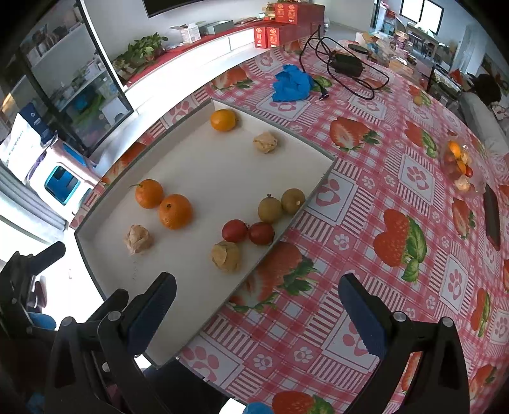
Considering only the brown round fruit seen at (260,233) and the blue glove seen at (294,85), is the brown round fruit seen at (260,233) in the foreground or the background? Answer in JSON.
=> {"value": "the foreground"}
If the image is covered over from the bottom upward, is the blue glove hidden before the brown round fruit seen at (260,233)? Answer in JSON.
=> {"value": "no"}
